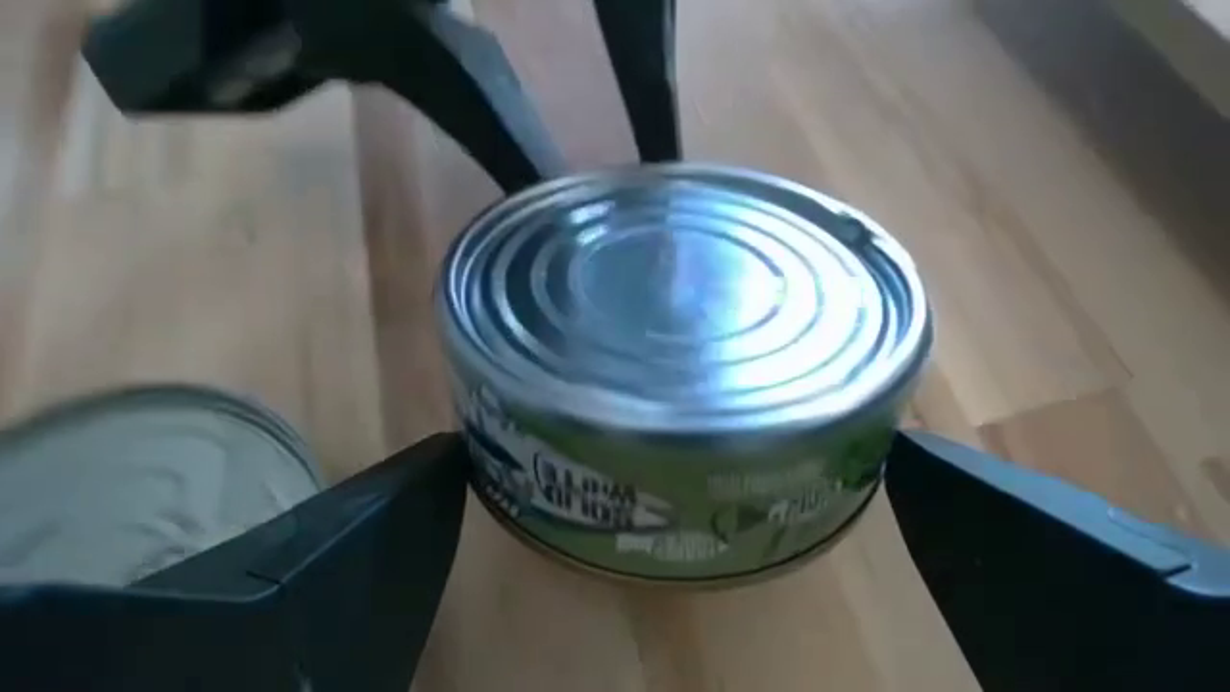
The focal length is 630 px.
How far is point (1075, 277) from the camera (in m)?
0.166
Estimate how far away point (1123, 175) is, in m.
0.182
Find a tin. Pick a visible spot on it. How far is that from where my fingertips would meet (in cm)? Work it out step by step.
Where the fingertips would meet: pixel (687, 453), depth ≈ 10.9 cm
Tin: pixel (681, 304), depth ≈ 9.6 cm
Forward = object depth − fingertip depth = 9.6 − 10.9 = -1.3 cm
Right of the fingertips ≈ -0.2 cm
Down from the fingertips ≈ -2.5 cm
Straight-line distance = √(forward² + right² + down²) = √((-1.3)² + (-0.2)² + (-2.5)²) = 2.8 cm
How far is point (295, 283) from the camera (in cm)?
17.0
